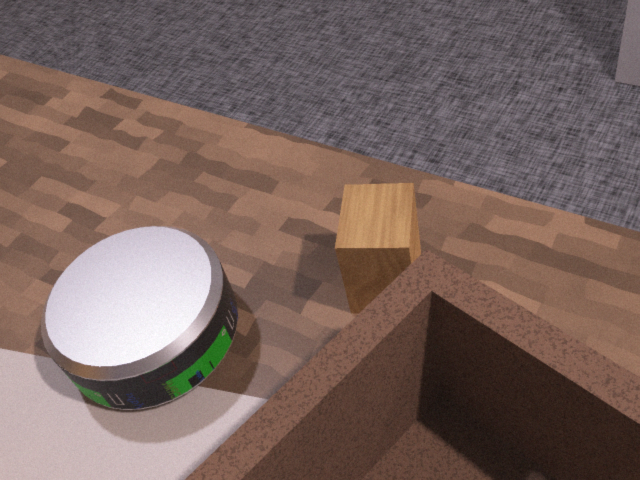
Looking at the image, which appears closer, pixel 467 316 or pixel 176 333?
pixel 467 316

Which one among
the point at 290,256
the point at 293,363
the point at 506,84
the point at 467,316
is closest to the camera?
the point at 467,316

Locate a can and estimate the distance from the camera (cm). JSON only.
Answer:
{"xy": [141, 317], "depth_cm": 30.5}

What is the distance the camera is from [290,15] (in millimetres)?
1851

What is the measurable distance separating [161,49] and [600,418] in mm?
1805

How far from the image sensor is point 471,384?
264mm

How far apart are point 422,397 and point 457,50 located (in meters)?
1.464

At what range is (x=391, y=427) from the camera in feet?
0.889

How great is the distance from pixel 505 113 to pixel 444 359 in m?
1.276

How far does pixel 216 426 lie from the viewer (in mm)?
304

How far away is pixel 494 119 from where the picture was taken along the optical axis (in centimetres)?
145.4

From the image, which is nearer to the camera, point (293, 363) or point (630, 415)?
point (630, 415)

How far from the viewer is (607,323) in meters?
0.304

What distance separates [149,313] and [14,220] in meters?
0.159

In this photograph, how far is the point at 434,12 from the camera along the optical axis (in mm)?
1744

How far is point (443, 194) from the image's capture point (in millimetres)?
369

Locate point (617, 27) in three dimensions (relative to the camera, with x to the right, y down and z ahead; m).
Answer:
(0.666, -0.476, 1.579)

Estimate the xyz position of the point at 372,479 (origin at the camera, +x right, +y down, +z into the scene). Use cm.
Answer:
(2.0, 9.3, 27.4)
